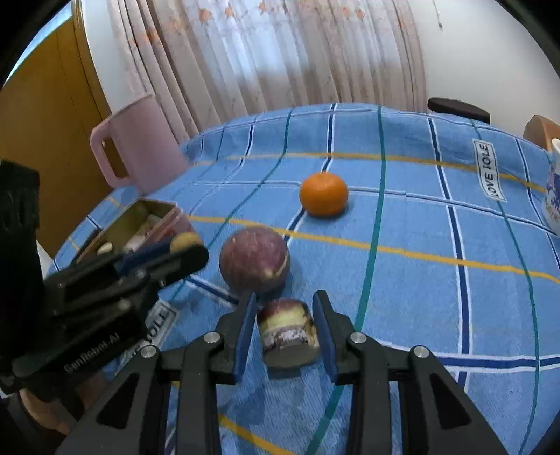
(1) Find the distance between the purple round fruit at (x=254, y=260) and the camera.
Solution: The purple round fruit at (x=254, y=260) sits about 13.3 centimetres away.
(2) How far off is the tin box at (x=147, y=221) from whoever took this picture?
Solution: Approximately 29.5 centimetres.
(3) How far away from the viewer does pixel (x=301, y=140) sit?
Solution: Around 31.3 centimetres.
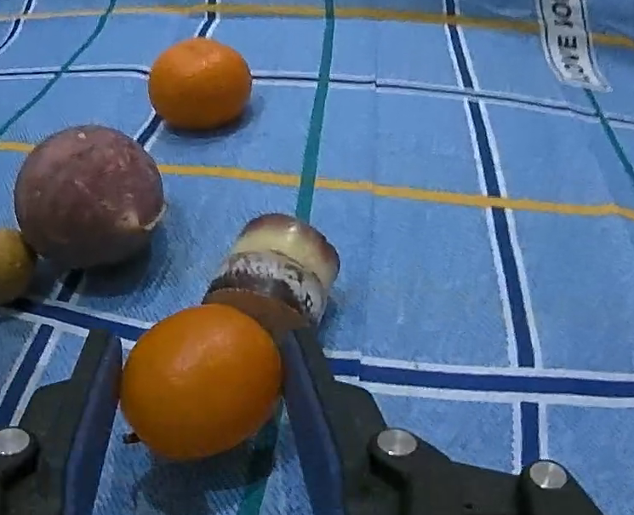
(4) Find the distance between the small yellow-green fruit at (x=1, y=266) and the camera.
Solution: The small yellow-green fruit at (x=1, y=266) sits about 14.9 centimetres away.
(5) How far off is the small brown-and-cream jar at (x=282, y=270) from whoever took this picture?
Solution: Approximately 13.8 centimetres.
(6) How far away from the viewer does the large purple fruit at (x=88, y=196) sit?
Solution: Around 14.5 centimetres.
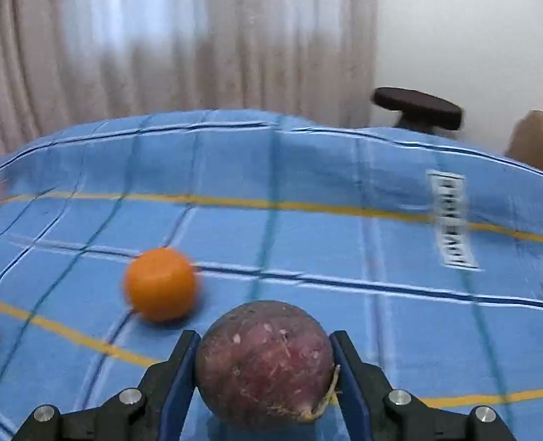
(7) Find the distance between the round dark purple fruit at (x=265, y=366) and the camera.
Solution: The round dark purple fruit at (x=265, y=366) sits about 8.1 centimetres away.
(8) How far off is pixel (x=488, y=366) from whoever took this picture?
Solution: Approximately 13.0 centimetres.
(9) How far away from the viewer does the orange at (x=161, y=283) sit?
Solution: Around 15.8 centimetres.
